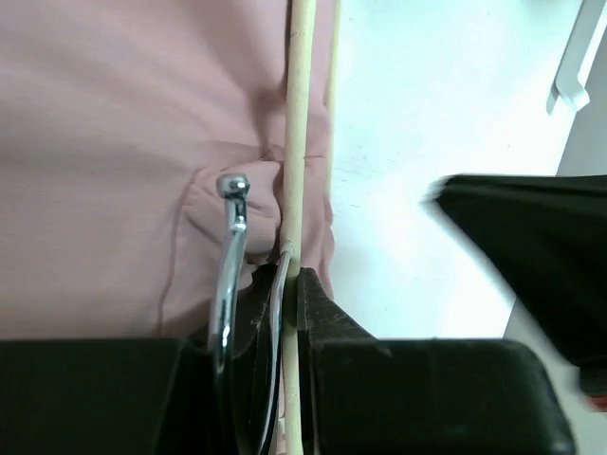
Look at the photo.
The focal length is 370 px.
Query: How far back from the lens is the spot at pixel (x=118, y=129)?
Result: ~0.111 m.
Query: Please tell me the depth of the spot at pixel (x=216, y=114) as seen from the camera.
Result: ~0.129 m.
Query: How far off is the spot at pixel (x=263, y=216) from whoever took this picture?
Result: ~0.129 m.
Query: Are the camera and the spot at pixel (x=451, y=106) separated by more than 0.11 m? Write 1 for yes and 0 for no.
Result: 1
